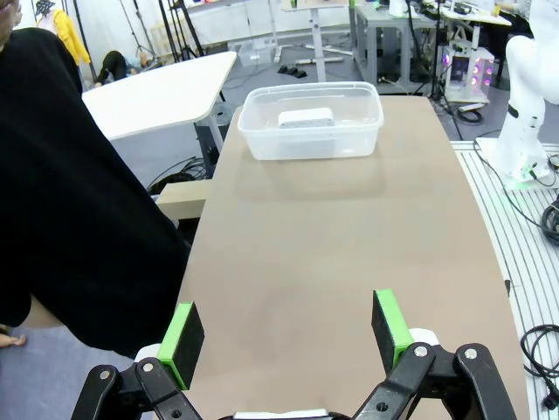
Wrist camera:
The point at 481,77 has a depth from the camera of 216.7 cm.
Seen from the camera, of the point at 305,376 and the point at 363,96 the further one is the point at 363,96.
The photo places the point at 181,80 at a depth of 118.6 cm.
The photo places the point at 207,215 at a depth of 67.3 cm.
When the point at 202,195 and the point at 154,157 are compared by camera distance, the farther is the point at 154,157.
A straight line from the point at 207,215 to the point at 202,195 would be 108.4 cm long.
